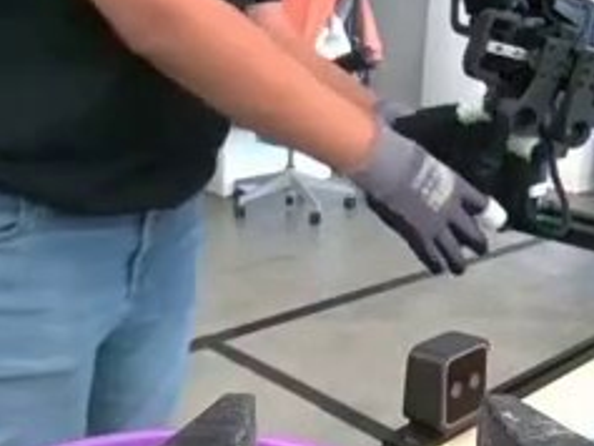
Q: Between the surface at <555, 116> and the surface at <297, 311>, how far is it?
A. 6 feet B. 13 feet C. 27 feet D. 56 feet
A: A
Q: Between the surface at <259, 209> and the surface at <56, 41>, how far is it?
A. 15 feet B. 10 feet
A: B
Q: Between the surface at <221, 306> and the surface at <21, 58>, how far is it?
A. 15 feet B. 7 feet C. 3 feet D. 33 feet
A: B
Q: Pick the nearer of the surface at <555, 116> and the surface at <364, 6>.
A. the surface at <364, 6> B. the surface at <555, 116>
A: B
